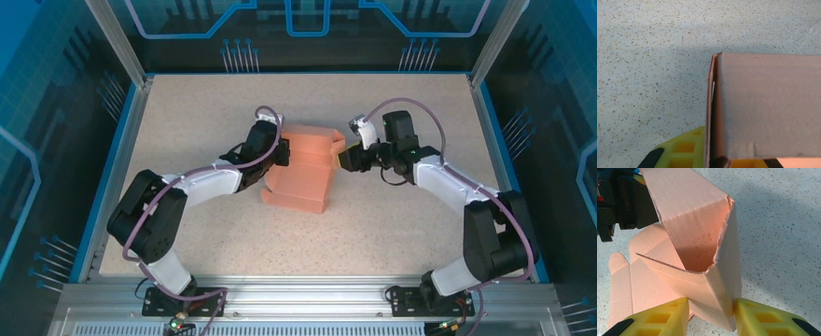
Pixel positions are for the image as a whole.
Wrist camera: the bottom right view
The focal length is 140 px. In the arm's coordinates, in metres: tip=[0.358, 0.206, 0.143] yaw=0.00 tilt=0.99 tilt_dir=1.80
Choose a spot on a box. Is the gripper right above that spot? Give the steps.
Box: pixel (698, 224)
Spot straight below the gripper: (711, 304)
Gap right in the image ≈ 0.007 m, ignoring height (the point only appears left of the landing spot because of the viewpoint)
Gap up in the image ≈ 0.036 m
Image right, in the arm's axes = (cos(yaw), sin(yaw)) = (cos(0.00), sin(0.00)) = (1.000, 0.000)
Image up, in the arm's axes = (-sin(yaw), cos(yaw)) = (0.000, 1.000)
Move = gap right × image right + gap up × image up = 0.007 × (1.000, 0.000) + 0.036 × (0.000, 1.000) = (0.007, 0.036) m
Target = tip + move = (0.358, 0.206) + (0.007, 0.036) = (0.365, 0.242) m
Length of the move = √(0.007² + 0.036²) = 0.037 m
Lined up (within 0.02 m)? 0.037 ≥ 0.02, so no
